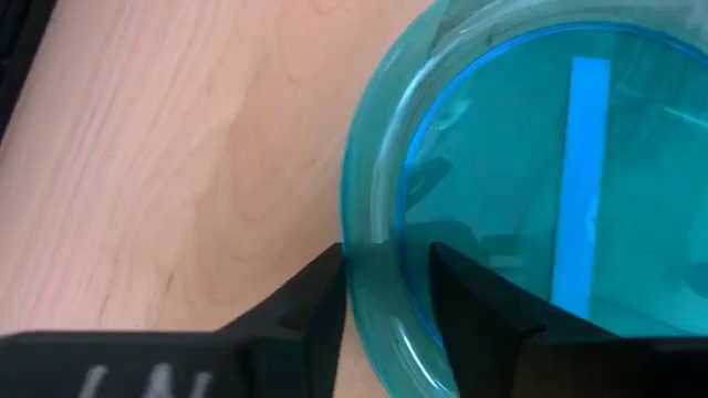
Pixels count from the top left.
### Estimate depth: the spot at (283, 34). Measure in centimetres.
10.1 cm

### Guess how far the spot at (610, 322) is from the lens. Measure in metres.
0.102 m

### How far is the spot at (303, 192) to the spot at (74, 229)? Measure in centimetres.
6.6 cm

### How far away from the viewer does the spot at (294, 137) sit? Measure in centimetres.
10.0 cm

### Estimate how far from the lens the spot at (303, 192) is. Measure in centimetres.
10.0 cm

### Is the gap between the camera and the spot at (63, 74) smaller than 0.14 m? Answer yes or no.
yes

